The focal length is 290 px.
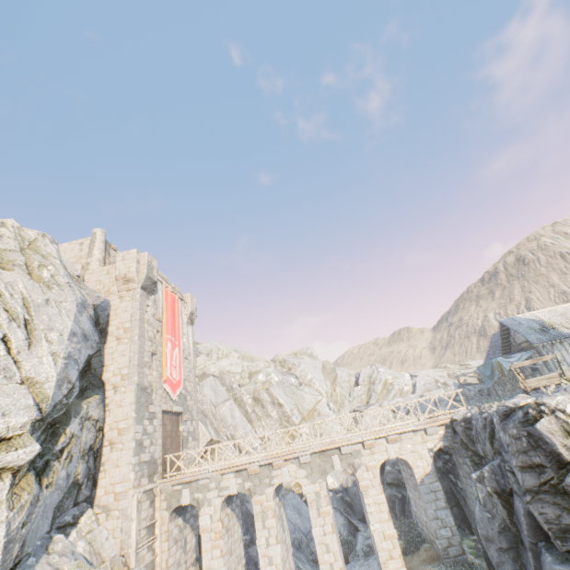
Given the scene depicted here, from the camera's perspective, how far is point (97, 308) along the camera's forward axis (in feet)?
61.3

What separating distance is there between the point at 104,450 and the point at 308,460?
11.2 meters

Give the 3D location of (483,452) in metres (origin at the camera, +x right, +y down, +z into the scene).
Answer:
(9.22, 7.79, 13.67)

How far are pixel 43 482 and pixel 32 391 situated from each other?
3221 mm

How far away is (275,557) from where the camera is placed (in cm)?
1531

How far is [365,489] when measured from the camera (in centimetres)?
1596

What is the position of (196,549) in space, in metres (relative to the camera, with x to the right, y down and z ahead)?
(-5.62, 16.81, 18.93)

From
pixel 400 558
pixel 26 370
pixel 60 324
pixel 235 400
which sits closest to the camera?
pixel 26 370

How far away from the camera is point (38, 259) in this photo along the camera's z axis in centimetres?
1439

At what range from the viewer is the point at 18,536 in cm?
874

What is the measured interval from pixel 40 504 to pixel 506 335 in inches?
1337

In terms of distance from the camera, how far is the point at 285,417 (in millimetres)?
32837

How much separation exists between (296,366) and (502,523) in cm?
2977

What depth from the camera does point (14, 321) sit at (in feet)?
37.4

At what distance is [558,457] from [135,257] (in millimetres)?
23761

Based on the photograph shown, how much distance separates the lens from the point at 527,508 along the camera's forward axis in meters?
10.6

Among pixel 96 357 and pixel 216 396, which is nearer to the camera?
pixel 96 357

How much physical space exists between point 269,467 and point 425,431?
916 cm

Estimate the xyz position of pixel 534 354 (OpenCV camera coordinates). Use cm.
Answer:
(2073, 576, 2438)

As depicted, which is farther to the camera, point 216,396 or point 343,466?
point 216,396

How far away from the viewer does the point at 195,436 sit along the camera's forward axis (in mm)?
23756

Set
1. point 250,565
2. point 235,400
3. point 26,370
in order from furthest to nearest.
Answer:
1. point 235,400
2. point 250,565
3. point 26,370
